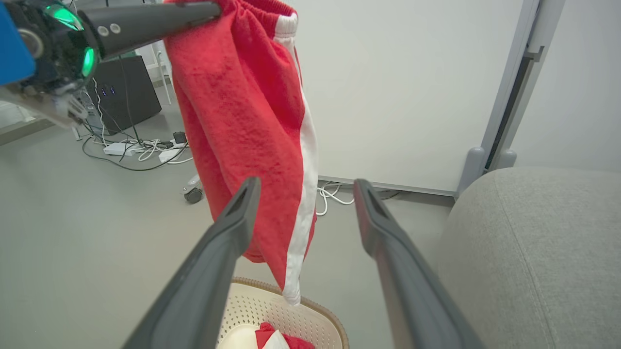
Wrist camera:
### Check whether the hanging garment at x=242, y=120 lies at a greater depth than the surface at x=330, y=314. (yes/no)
No

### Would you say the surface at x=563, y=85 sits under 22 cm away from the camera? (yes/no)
No

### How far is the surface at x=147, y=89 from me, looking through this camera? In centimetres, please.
189.4 cm

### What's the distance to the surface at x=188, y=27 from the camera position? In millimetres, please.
142 mm

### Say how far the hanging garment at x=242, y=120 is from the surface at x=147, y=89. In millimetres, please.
2241 mm

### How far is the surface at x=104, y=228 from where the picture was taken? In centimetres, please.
83.0 cm

